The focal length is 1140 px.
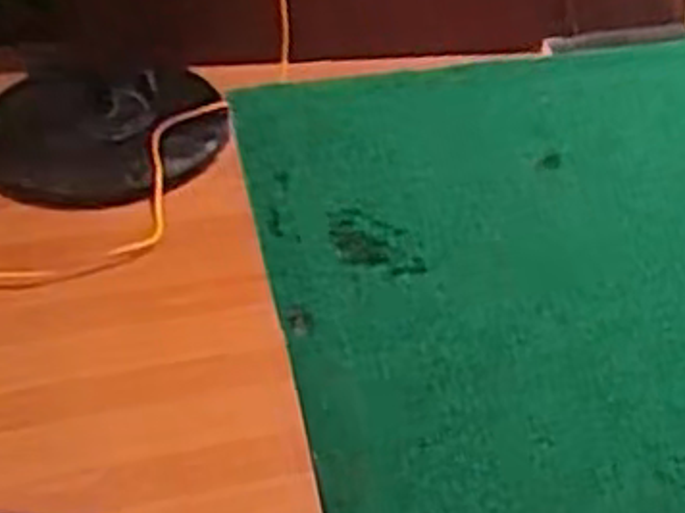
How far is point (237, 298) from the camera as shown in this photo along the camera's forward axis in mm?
1566

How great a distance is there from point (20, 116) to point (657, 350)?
1535mm

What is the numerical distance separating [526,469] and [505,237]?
14.2 centimetres

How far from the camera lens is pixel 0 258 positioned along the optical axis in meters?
1.655

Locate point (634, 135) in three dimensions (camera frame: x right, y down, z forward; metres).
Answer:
(0.156, -0.066, 0.605)

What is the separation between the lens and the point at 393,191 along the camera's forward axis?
0.595 meters

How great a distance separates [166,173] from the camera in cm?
176.1

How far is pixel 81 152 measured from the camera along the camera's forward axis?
1838 mm

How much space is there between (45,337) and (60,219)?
0.204 meters

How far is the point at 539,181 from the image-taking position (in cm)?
59.4

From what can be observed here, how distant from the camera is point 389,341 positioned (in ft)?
1.702

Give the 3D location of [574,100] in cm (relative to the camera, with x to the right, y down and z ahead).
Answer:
(12.8, -8.7, 63.2)

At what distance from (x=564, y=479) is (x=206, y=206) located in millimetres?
1315

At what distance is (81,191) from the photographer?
1774 millimetres

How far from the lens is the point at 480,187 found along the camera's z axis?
23.37 inches

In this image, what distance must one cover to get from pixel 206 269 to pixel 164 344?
0.115 metres

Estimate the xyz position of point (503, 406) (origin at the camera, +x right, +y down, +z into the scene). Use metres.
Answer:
(0.068, 0.064, 0.486)

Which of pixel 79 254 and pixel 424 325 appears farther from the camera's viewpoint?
pixel 79 254

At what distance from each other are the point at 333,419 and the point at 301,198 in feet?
0.467
